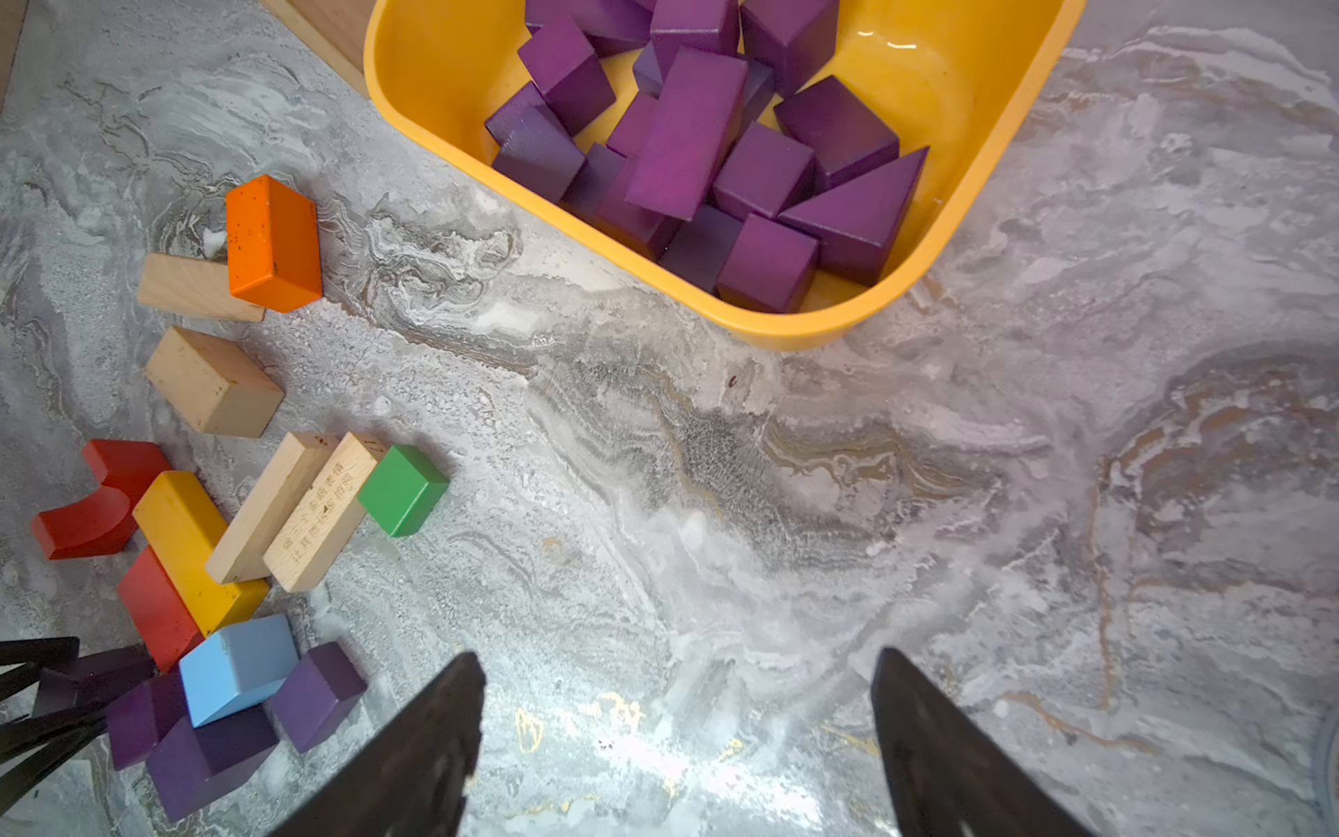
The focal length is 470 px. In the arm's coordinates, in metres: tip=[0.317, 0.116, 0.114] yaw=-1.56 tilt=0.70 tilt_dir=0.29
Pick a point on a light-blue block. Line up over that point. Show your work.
Light-blue block: at (234, 669)
Where the gripper would land: (728, 596)
Gap right in the image ≈ -0.220 m
Gap up in the image ≈ -0.036 m
Image right, in the arm's axes = (cos(yaw), sin(yaw)) = (cos(-1.56), sin(-1.56)) = (0.011, -1.000)
Image up, in the arm's axes = (-sin(yaw), cos(yaw)) = (1.000, 0.011)
Move = gap right × image right + gap up × image up = -0.220 × (0.011, -1.000) + (-0.036) × (1.000, 0.011) = (-0.038, 0.220) m
Goal = tip + move = (0.317, 0.116) + (-0.038, 0.220) = (0.279, 0.336) m
Distance to move = √((-0.038)² + 0.220²) = 0.223 m
Lined up to begin with (within 0.02 m)? 0.223 ≥ 0.02, so no
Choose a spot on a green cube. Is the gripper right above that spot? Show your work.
Green cube: at (402, 492)
Where the gripper would land: (728, 596)
Gap right in the image ≈ -0.151 m
Gap up in the image ≈ 0.039 m
Image right, in the arm's axes = (cos(yaw), sin(yaw)) = (cos(-1.56), sin(-1.56)) = (0.011, -1.000)
Image up, in the arm's axes = (-sin(yaw), cos(yaw)) = (1.000, 0.011)
Move = gap right × image right + gap up × image up = -0.151 × (0.011, -1.000) + 0.039 × (1.000, 0.011) = (0.037, 0.151) m
Goal = tip + move = (0.317, 0.116) + (0.037, 0.151) = (0.354, 0.267) m
Distance to move = √(0.037² + 0.151²) = 0.155 m
Lined up (within 0.02 m)? 0.155 ≥ 0.02, so no
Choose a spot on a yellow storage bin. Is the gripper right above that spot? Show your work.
Yellow storage bin: at (950, 65)
Where the gripper would land: (728, 596)
Gap right in the image ≈ 0.098 m
Gap up in the image ≈ 0.201 m
Image right, in the arm's axes = (cos(yaw), sin(yaw)) = (cos(-1.56), sin(-1.56)) = (0.011, -1.000)
Image up, in the arm's axes = (-sin(yaw), cos(yaw)) = (1.000, 0.011)
Move = gap right × image right + gap up × image up = 0.098 × (0.011, -1.000) + 0.201 × (1.000, 0.011) = (0.202, -0.096) m
Goal = tip + move = (0.317, 0.116) + (0.202, -0.096) = (0.519, 0.020) m
Distance to move = √(0.202² + (-0.096)²) = 0.224 m
Lined up (within 0.02 m)? 0.224 ≥ 0.02, so no
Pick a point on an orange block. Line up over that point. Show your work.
Orange block: at (272, 216)
Where the gripper would land: (728, 596)
Gap right in the image ≈ -0.237 m
Gap up in the image ≈ 0.174 m
Image right, in the arm's axes = (cos(yaw), sin(yaw)) = (cos(-1.56), sin(-1.56)) = (0.011, -1.000)
Image up, in the arm's axes = (-sin(yaw), cos(yaw)) = (1.000, 0.011)
Move = gap right × image right + gap up × image up = -0.237 × (0.011, -1.000) + 0.174 × (1.000, 0.011) = (0.171, 0.239) m
Goal = tip + move = (0.317, 0.116) + (0.171, 0.239) = (0.488, 0.355) m
Distance to move = √(0.171² + 0.239²) = 0.294 m
Lined up to begin with (within 0.02 m)? 0.294 ≥ 0.02, so no
